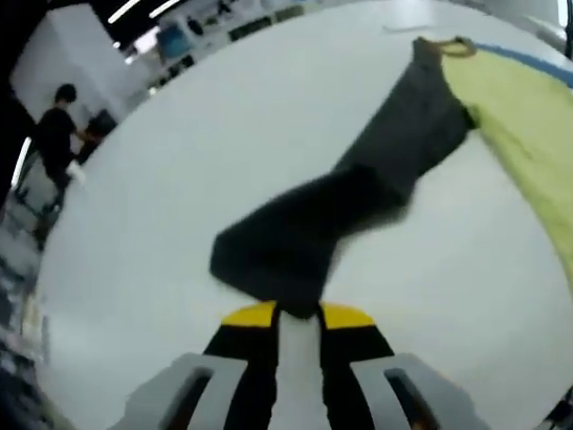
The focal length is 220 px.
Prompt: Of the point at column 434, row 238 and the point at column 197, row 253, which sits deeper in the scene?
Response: point at column 197, row 253

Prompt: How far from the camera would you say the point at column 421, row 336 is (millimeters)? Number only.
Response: 95

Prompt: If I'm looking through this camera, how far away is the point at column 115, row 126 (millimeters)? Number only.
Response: 1739

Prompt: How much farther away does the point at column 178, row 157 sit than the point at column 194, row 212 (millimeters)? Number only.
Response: 77

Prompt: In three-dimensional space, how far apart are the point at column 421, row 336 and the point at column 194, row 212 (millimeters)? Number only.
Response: 218

